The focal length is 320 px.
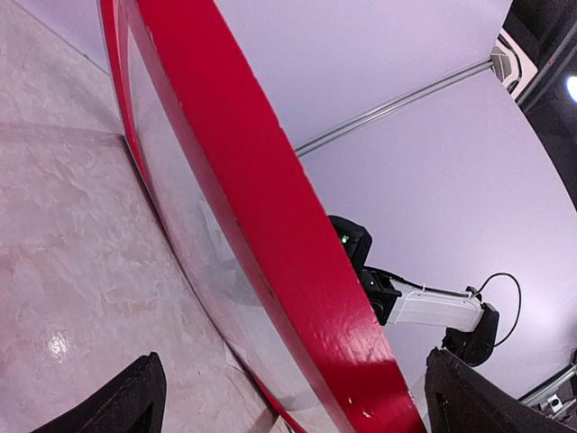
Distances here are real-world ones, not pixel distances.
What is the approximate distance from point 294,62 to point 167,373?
0.593m

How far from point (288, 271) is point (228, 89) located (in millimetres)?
43

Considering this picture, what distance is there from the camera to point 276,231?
0.226 ft

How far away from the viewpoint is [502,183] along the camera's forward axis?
2.686ft

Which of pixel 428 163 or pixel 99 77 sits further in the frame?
pixel 428 163

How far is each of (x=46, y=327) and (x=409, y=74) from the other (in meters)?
0.956

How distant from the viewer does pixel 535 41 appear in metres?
1.781

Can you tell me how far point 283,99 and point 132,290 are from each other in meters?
0.583

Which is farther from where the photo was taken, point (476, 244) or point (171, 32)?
point (476, 244)

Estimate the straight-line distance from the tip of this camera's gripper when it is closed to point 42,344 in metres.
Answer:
0.163

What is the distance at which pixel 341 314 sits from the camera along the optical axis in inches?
2.80

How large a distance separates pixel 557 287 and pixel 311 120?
91.1 centimetres

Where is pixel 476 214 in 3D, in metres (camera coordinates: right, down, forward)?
(0.550, -0.009, 0.827)

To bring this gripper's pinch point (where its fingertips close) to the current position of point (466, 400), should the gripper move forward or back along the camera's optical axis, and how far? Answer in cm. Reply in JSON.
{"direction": "back", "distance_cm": 2.9}

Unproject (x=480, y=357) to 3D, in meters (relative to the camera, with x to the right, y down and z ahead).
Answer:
(0.340, 0.250, 0.460)

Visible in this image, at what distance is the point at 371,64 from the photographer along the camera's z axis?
711mm

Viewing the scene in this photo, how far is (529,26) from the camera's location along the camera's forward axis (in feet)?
5.888

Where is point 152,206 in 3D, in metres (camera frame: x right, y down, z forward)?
(-0.165, -0.013, 0.362)

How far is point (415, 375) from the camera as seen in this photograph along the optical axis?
2.568ft

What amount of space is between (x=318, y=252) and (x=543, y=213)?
3.425ft

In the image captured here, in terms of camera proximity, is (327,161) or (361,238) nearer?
(361,238)

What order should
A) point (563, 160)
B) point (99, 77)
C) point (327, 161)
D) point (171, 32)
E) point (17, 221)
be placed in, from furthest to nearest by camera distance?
point (563, 160) → point (327, 161) → point (99, 77) → point (17, 221) → point (171, 32)

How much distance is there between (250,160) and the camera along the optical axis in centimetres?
6.8

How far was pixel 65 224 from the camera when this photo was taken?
0.690 ft

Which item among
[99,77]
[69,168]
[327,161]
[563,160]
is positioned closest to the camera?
[69,168]

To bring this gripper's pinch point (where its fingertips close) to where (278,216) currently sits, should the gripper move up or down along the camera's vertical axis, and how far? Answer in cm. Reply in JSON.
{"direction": "up", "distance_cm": 5.1}

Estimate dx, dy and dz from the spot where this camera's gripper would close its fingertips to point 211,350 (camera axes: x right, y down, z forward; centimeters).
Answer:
(-8.9, 9.9, 23.6)
